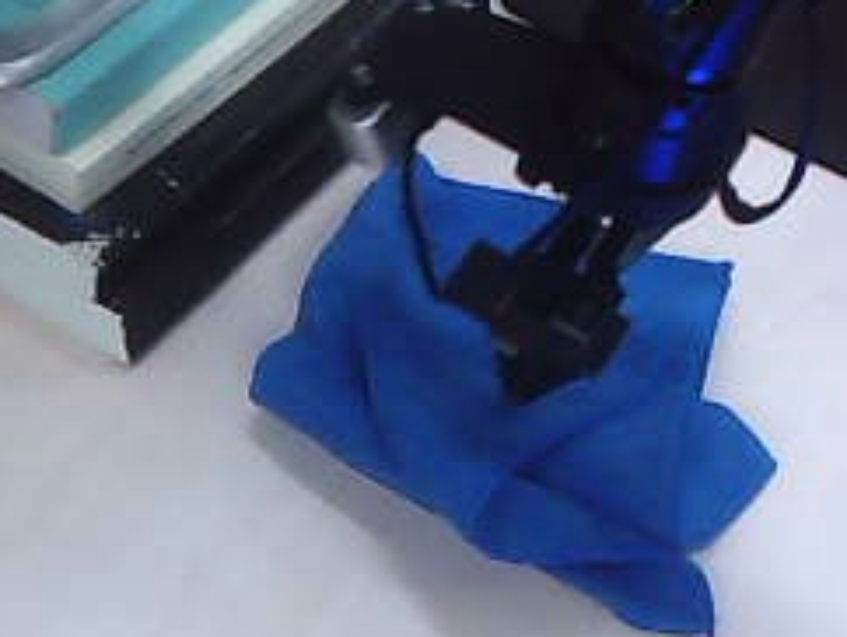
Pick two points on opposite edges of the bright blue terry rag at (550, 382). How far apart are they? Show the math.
Real span: about 20.4 cm
Opposite edges: (314, 270), (766, 485)
Span in pixels = sqrt((766 - 314)^2 + (485 - 270)^2) = 501 px
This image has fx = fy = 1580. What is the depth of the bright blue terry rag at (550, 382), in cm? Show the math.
Depth = focal length * real span / span in pixels = 1580 * 20.4 / 501 = 64.3 cm
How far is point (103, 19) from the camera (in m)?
0.623
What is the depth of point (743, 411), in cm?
68.1
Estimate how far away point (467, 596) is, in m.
0.610
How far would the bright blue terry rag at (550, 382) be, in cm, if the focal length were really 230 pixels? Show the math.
Depth = focal length * real span / span in pixels = 230 * 20.4 / 501 = 9.4 cm
